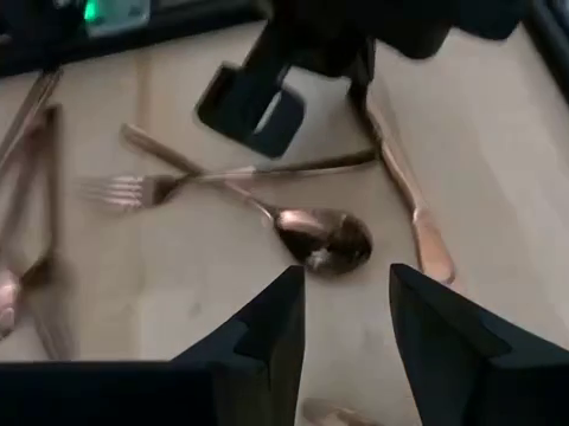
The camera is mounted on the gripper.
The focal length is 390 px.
Depth of the spoon at (314,237) from the viewer?
approximately 22.7 centimetres
What depth would a depth sensor at the camera report for point (436,315)?
approximately 7.4 centimetres
is point (429,220) closer than 10 centimetres to the camera
no
how far away is point (443,104) from the camera in this shot
approximately 25.7 centimetres
Tell me: point (114,207) or point (443,402), which is nearer the camera?
point (443,402)
What distance separates point (276,399) from the camera?
approximately 6.5 centimetres
What distance separates point (443,402) from the spoon at (314,237)?
approximately 16.0 centimetres
